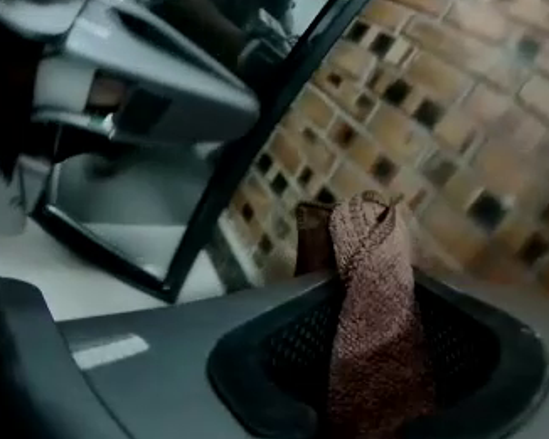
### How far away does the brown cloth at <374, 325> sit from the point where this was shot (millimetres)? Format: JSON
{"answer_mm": 86}

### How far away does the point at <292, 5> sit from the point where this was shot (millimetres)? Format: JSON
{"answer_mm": 275}

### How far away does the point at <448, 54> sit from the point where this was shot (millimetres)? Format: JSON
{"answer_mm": 271}

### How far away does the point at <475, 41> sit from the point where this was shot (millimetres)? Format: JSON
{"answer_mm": 234}

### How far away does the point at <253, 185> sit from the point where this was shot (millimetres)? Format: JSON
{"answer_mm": 641}

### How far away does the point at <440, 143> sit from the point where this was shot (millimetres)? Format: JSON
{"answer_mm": 307}

